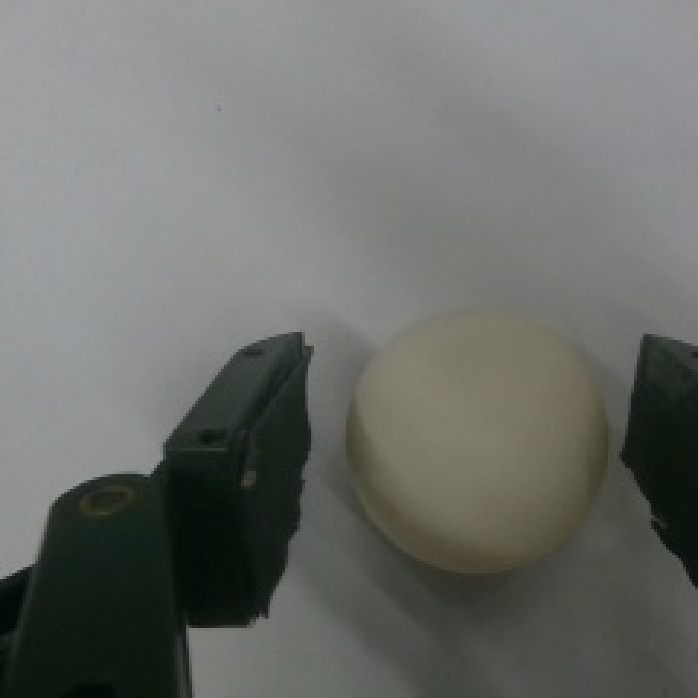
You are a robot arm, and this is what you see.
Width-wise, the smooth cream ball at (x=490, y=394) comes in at 3.7 cm.
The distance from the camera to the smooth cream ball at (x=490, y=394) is 9.2 cm.
